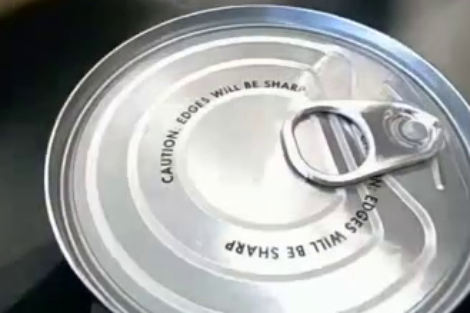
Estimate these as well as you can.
| fingertip distance (the silver-lidded tin at pixel (273, 269)) | 0.034 meters |
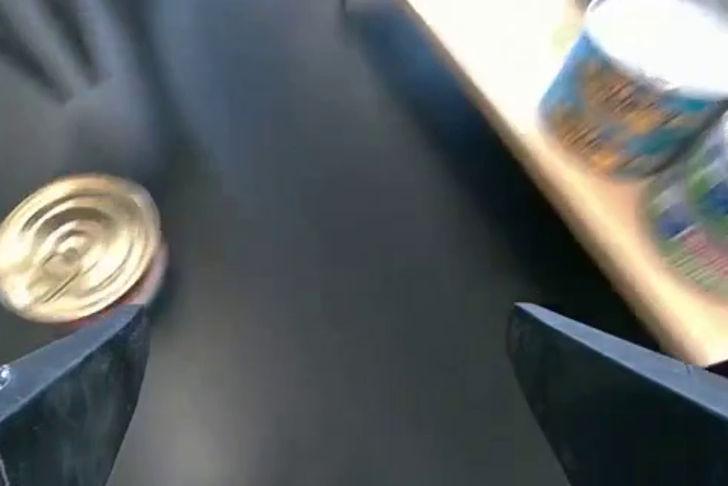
| fingertip distance (the gold-lidded tin at pixel (78, 242)) | 0.212 meters |
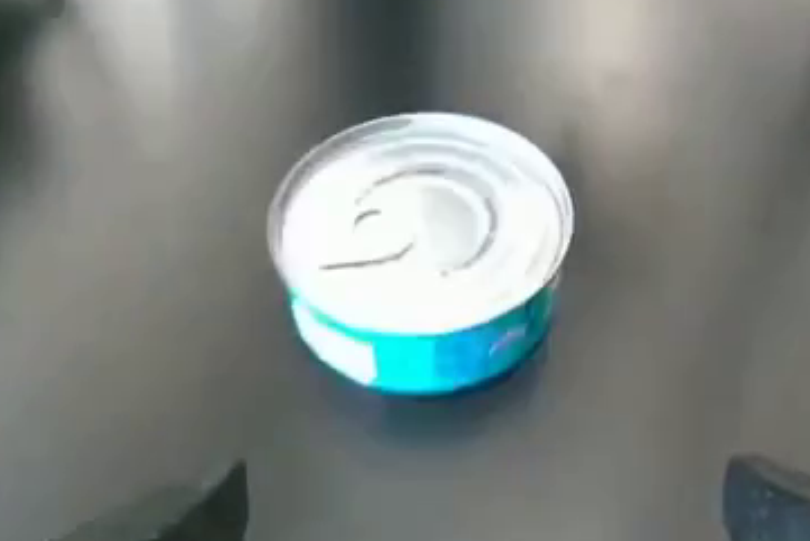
| fingertip distance (the tin at pixel (409, 335)) | 0.080 meters |
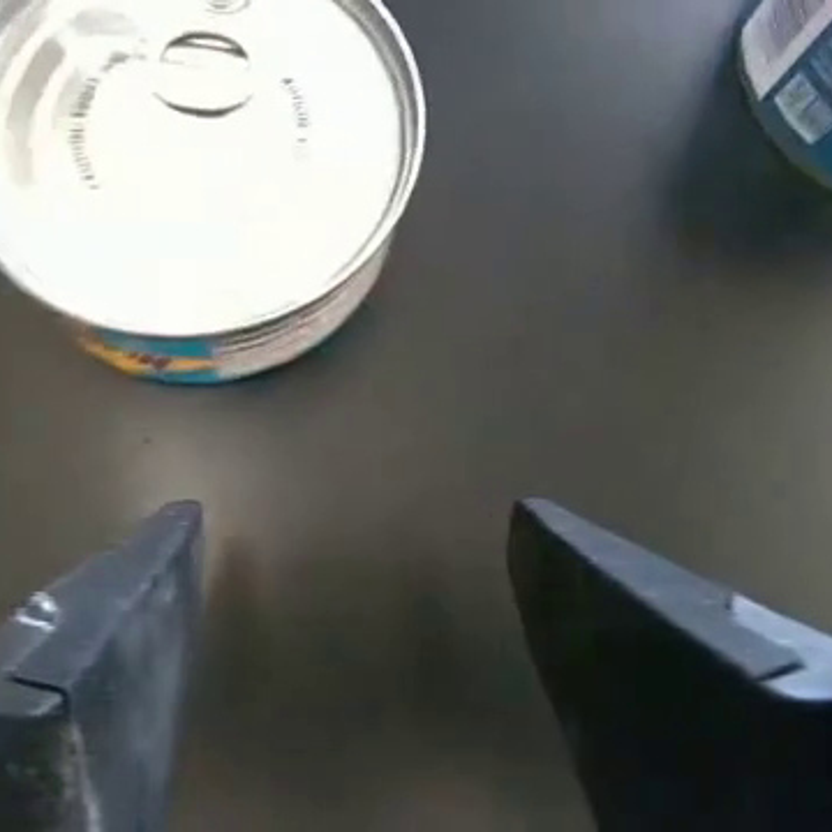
| fingertip distance (the silver-lidded tin at pixel (186, 135)) | 0.072 meters |
